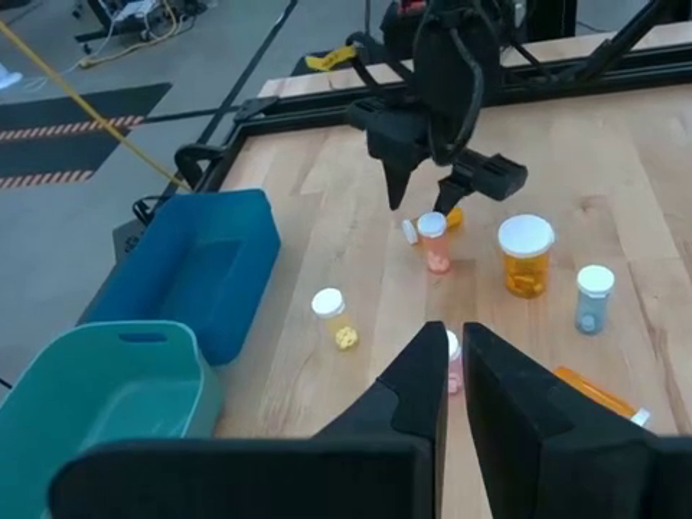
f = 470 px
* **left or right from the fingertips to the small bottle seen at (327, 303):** left
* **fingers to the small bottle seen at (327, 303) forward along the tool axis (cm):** 25.3
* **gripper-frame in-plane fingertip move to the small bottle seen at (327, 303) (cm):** left 8.1; down 10.6
